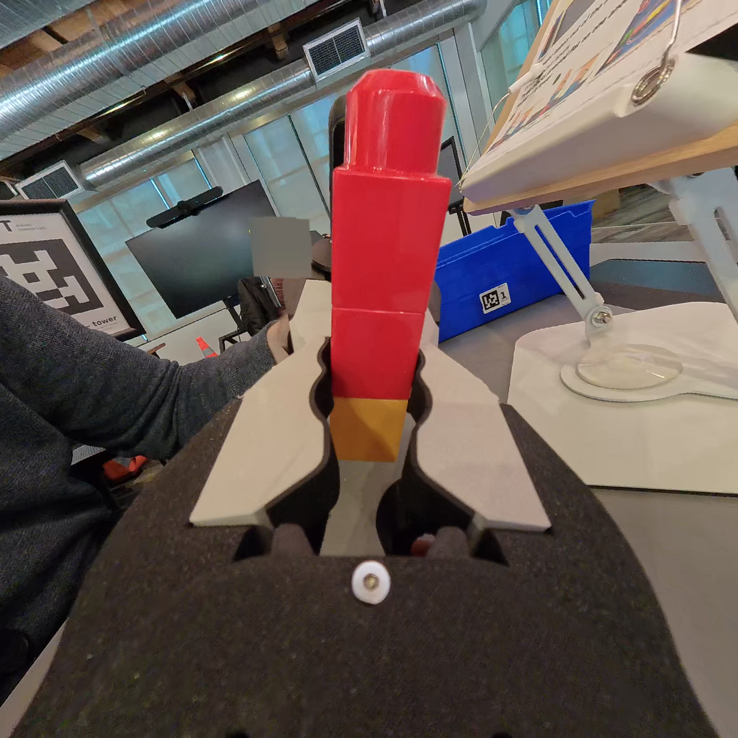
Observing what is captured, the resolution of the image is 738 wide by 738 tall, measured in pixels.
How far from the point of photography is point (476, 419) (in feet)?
0.283

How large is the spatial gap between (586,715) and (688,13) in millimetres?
200

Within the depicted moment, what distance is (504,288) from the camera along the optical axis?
425 mm

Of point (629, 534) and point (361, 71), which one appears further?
point (361, 71)

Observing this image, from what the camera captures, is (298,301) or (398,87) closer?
(398,87)

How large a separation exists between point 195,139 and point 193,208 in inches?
52.35

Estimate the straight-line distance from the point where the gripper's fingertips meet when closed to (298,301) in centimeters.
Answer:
6.0

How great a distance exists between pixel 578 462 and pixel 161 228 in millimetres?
4419

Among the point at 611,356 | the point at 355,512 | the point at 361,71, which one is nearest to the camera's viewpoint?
the point at 355,512

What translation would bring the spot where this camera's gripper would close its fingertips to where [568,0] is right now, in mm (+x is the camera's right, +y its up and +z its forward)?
(152, 272, 94)

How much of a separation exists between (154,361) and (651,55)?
46.6cm

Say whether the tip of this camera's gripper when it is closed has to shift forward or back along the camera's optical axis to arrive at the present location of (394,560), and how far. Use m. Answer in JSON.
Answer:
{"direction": "back", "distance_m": 0.091}

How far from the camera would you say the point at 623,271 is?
0.420m

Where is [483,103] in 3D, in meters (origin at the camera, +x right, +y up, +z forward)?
(1.526, 3.536, 4.131)

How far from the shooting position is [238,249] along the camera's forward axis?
3.585 meters

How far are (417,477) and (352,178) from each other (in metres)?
0.075

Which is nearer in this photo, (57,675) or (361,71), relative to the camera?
(57,675)

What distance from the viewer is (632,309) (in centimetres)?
32.4

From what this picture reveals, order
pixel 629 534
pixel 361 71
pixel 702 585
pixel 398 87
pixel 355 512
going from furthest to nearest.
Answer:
pixel 361 71, pixel 355 512, pixel 629 534, pixel 702 585, pixel 398 87

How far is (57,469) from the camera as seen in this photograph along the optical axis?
1.003ft

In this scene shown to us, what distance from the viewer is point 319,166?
4.644 m

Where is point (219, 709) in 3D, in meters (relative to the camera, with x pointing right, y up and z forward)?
(-0.018, -0.041, 0.038)

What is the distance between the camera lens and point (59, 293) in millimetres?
646

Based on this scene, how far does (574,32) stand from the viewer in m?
0.211

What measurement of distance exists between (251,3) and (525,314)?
359.6cm

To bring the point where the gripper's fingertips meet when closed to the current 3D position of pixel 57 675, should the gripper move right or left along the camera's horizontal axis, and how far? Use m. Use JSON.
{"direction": "left", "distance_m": 0.044}

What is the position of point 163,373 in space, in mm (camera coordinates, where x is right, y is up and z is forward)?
(-252, -5, 381)
